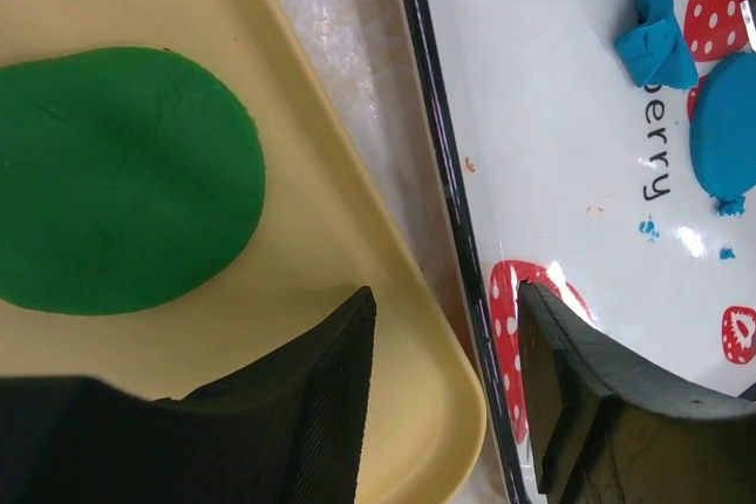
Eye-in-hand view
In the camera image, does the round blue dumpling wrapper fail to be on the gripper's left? yes
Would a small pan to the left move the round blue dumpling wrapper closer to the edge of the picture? yes
